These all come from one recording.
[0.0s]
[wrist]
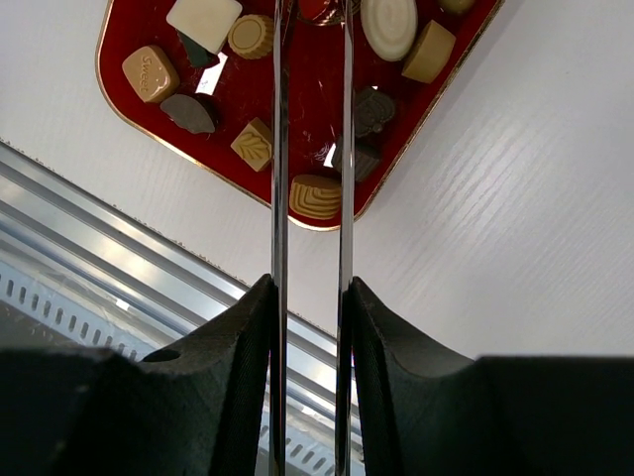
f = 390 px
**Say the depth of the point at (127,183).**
Approximately 25.4 cm.

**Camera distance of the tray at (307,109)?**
Approximately 21.4 cm.

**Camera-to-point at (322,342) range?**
Approximately 27.3 cm.

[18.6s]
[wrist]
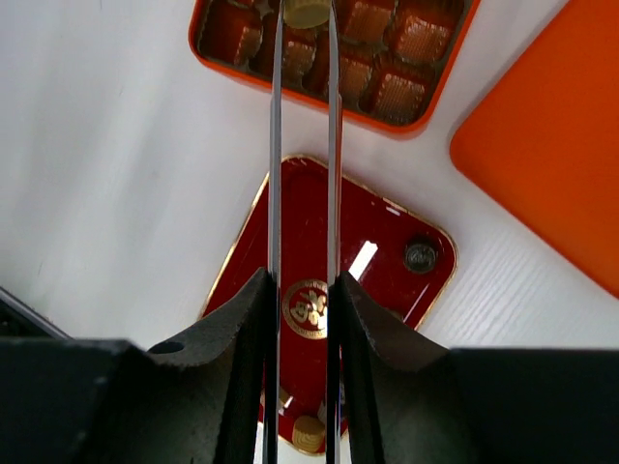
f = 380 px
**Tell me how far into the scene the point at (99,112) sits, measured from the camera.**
Approximately 36.6 cm.

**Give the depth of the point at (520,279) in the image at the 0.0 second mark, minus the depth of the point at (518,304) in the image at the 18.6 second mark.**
-6.5 cm.

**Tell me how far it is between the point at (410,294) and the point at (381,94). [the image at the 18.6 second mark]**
Approximately 16.2 cm.

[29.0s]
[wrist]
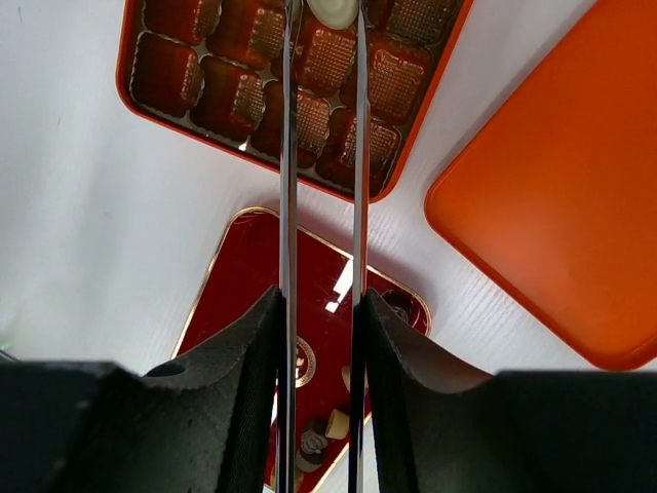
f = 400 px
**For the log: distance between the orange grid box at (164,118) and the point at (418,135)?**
Approximately 16.3 cm.

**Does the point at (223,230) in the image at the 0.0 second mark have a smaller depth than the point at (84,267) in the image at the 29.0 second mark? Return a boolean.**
True

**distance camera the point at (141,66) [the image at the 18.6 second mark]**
Approximately 34.7 cm.

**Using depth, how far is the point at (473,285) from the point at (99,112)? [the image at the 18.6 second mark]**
Approximately 37.8 cm.

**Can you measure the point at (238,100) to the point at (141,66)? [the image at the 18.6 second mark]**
Approximately 10.3 cm.

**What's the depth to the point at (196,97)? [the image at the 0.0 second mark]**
Approximately 21.5 cm.

